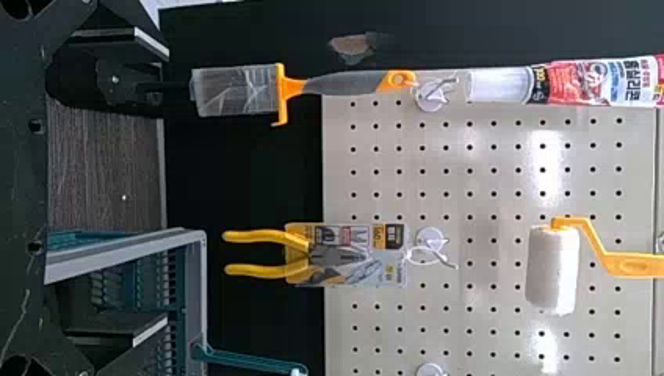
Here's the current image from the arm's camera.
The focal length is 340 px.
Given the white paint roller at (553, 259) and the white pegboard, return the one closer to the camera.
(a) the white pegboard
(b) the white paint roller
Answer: (b) the white paint roller
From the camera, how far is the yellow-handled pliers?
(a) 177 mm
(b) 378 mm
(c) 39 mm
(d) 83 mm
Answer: (b) 378 mm
